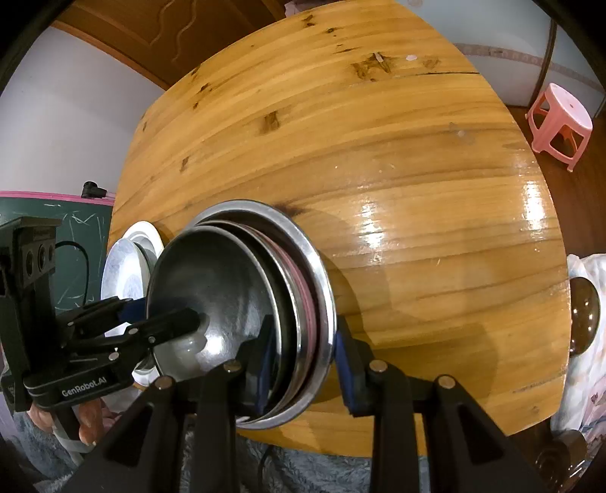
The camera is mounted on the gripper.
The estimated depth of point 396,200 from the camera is 15.2 centimeters.
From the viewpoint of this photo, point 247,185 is 20.9 centimeters away.
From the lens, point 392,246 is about 14.9 centimeters away.
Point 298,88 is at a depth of 20.6 centimeters.
